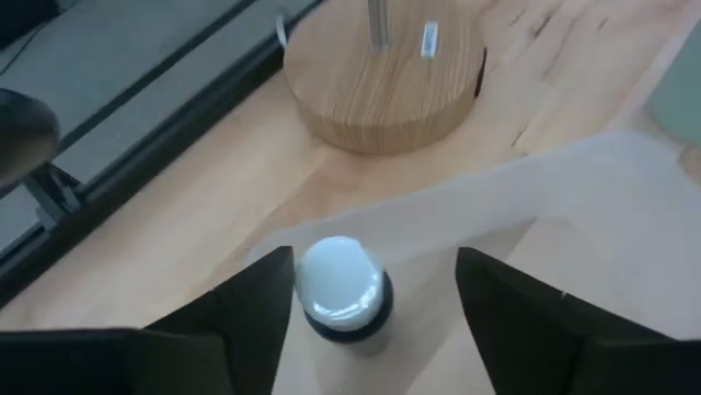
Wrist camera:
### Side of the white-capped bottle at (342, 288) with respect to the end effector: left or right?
Easy: left.

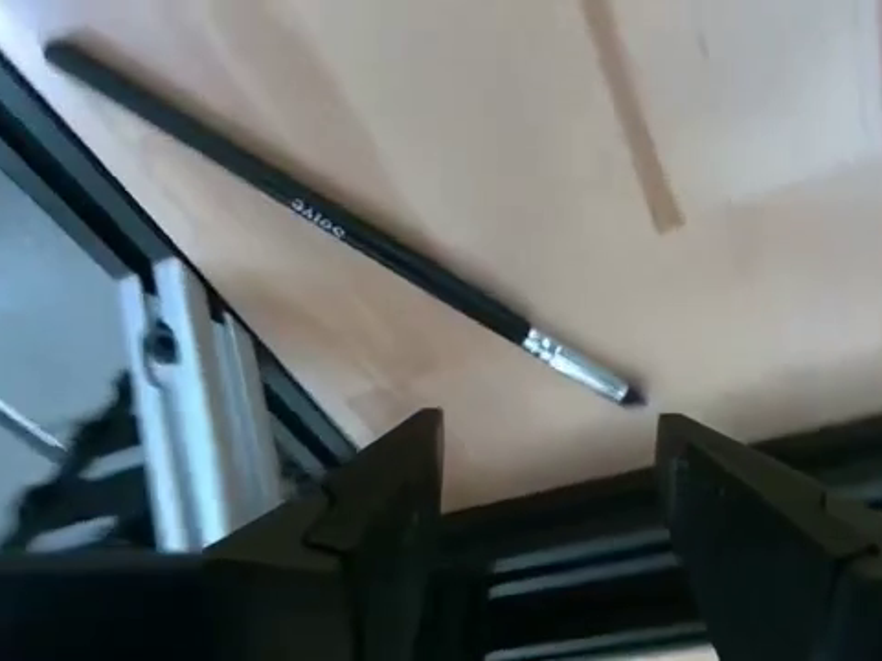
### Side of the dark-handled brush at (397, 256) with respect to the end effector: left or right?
Easy: left.

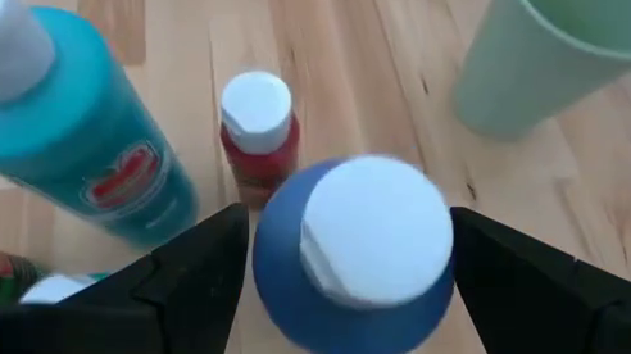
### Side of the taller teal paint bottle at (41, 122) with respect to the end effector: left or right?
Easy: left.

